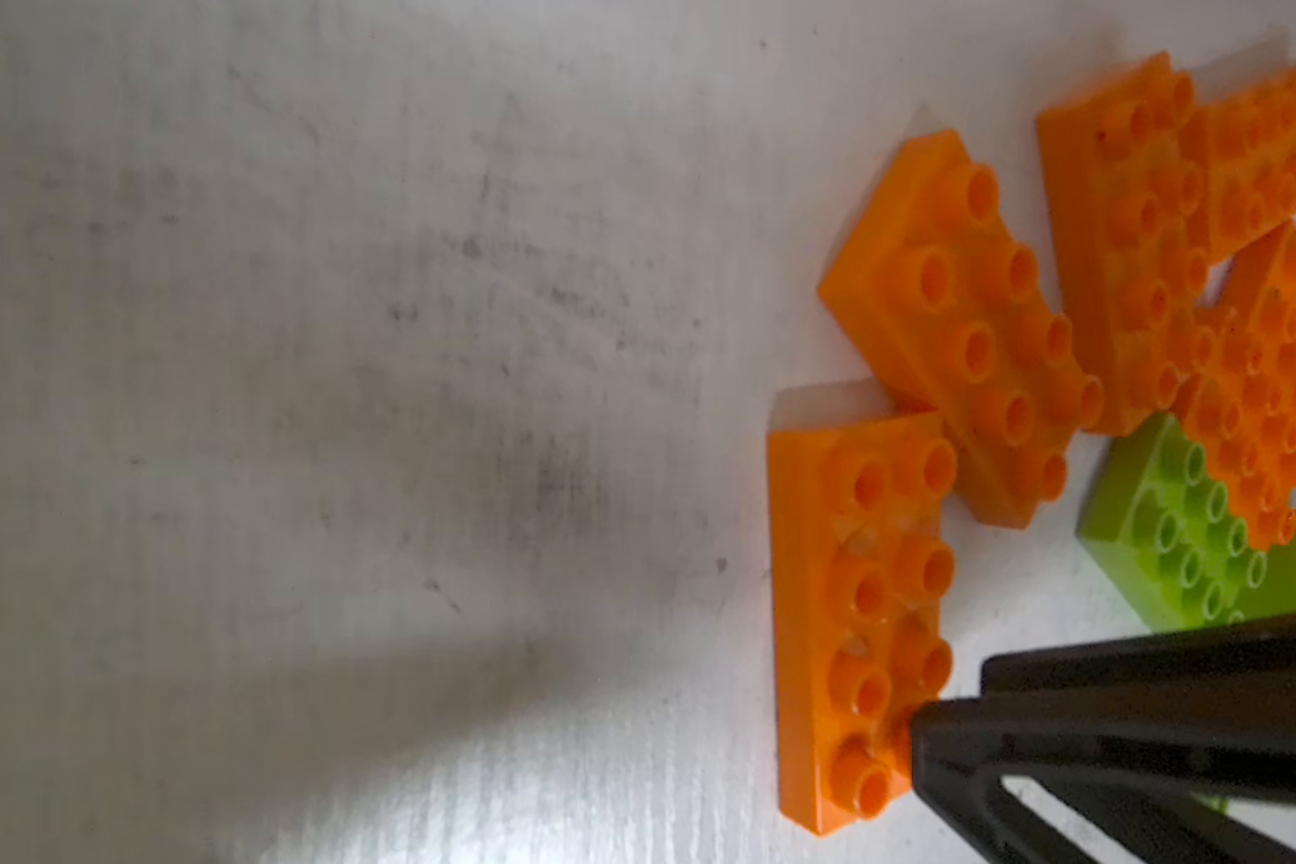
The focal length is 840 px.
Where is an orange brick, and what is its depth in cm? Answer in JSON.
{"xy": [950, 323], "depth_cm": 13.8}
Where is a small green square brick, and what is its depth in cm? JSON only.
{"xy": [1159, 532], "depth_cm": 17.8}
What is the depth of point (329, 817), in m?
0.103
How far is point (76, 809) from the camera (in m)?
0.088
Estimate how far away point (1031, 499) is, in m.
0.157
